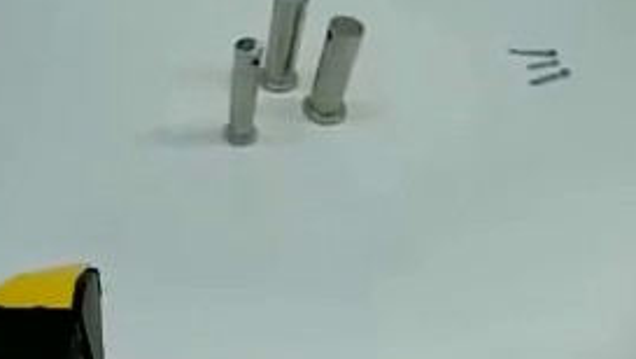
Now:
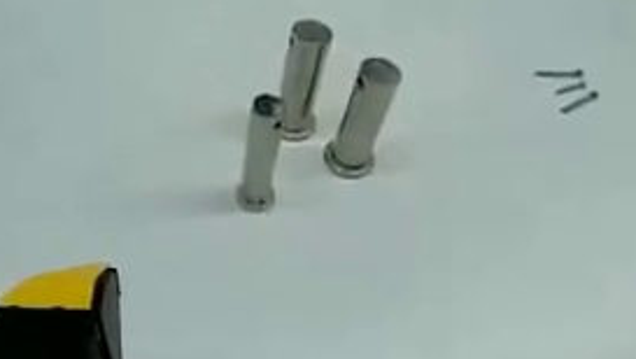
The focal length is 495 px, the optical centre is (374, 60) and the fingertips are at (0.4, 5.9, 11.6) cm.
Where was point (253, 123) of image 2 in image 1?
[236, 66]
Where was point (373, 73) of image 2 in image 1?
[341, 27]
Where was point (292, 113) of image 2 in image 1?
[275, 66]
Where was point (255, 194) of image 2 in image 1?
[238, 130]
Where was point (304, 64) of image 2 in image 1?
[284, 24]
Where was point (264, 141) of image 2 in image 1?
[245, 78]
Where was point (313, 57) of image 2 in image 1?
[292, 17]
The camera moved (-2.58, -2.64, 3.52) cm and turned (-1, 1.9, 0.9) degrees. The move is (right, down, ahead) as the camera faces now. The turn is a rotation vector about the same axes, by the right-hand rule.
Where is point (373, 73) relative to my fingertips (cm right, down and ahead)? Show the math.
Match in image 1: (341, 27)
Lens distortion: small
With the camera's turn undone = (341, 27) rotated by (1, -1.9, -0.9) degrees = (324, 19)
Disparity in y = 19 - 73 = -54 px
Pixels from centre = 19 - 60 = -41 px
Depth = (focal length * move down - pixels from centre * move ahead) / disparity = (495 * (-2.64) - (-41) * 3.52) / (-54) = (-1306.8 - (-144.32)) / (-54) = -1162.48 / (-54) = 21.5 cm
Right of the camera = (x - centre x) * depth / focal length = (373 - 374) * 21.5 / 495 = 0.0 cm
Down from the camera = (y - centre y) * depth / focal length = (73 - 60) * 21.5 / 495 = 0.6 cm
From the fingertips = (right, down, depth) - fingertips = (0.0, 0.6, 21.5) - (0.4, 5.9, 11.6) = (-0.4, -5.3, 9.9) cm
If I closed now, would that point be between the fingertips? no
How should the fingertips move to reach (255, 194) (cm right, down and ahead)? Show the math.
Match in image 1: (238, 130)
Lens distortion: small
With the camera's turn undone = (238, 130) rotated by (1, -1.9, -0.9) degrees = (222, 124)
Disparity in y = 124 - 194 = -70 px
Pixels from centre = 124 - 60 = 64 px
Depth = (focal length * move down - pixels from centre * move ahead) / disparity = (495 * (-2.64) - 64 * 3.52) / (-70) = (-1306.8 - 225.28) / (-70) = -1532.08 / (-70) = 21.9 cm
Right of the camera ~ -5.6 cm
Down from the camera ~ 6.3 cm
From the fingertips = (right, down, depth) - fingertips = (-5.6, 6.3, 21.9) - (0.4, 5.9, 11.6) = (-6.0, 0.4, 10.3) cm
If I closed now, would that point be between the fingertips? no
